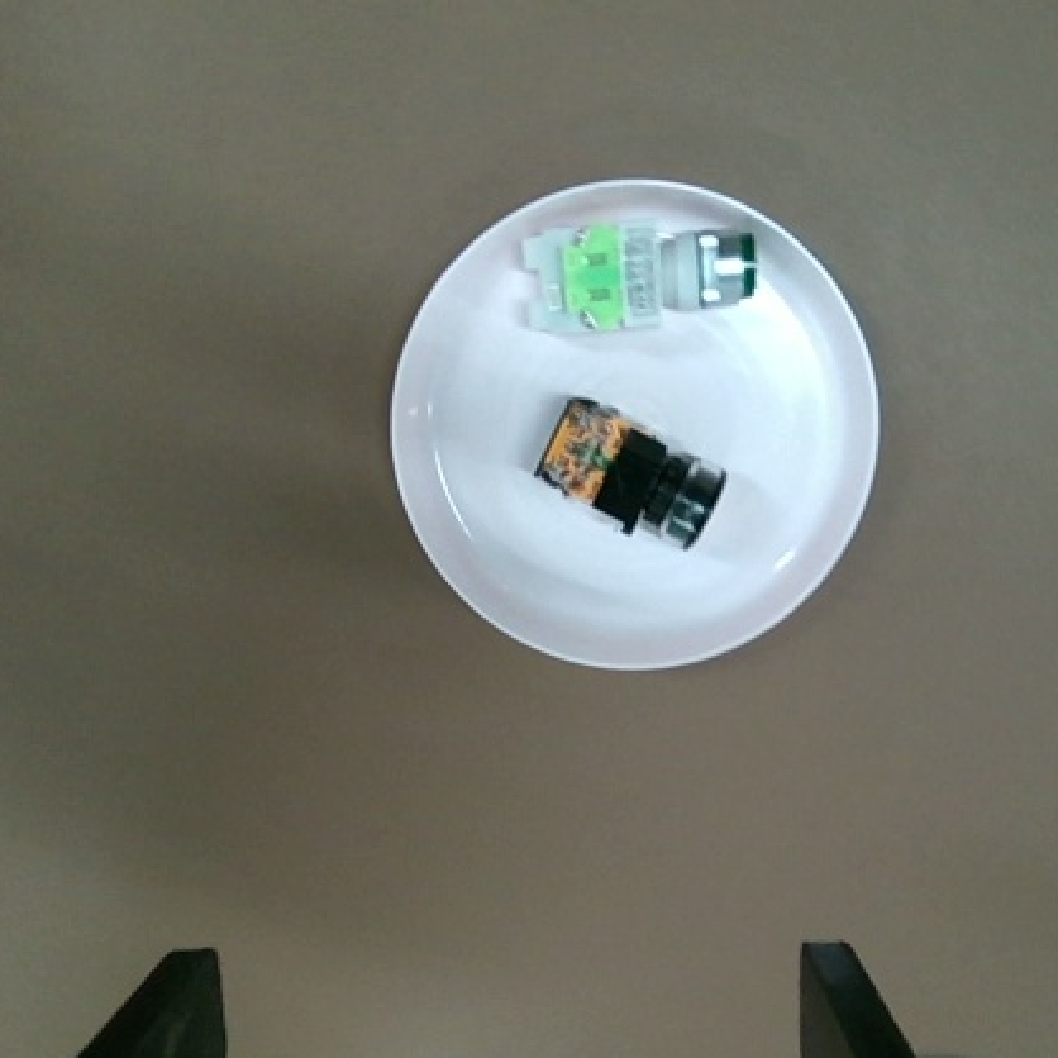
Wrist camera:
what is distance of the pink plate to the camera
(Unit: metres) Digits only. 0.388
I need the width of the pink plate. (Unit: metres) Digits only. 0.186
